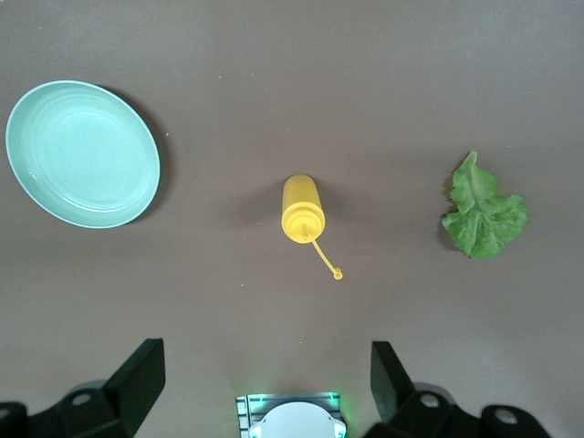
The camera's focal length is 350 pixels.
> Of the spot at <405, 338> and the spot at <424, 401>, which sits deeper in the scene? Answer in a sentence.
Comparing the spot at <405, 338> with the spot at <424, 401>, the object at greater depth is the spot at <405, 338>.
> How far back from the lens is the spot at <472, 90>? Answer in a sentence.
In this image, the depth of the spot at <472, 90> is roughly 46.7 cm.
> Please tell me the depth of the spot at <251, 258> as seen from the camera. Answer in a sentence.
Seen from the camera, the spot at <251, 258> lies at a depth of 55.4 cm.
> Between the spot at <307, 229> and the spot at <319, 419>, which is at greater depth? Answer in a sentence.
Of the pair the spot at <307, 229> and the spot at <319, 419>, the one farther out is the spot at <319, 419>.
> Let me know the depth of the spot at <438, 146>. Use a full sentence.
The distance between the camera and the spot at <438, 146> comes out to 49.4 cm.
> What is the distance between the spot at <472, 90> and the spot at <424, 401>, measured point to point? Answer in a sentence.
From the spot at <472, 90> to the spot at <424, 401> it is 47.3 cm.
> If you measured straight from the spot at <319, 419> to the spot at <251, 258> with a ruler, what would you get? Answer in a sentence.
The Euclidean distance from the spot at <319, 419> to the spot at <251, 258> measures 34.1 cm.
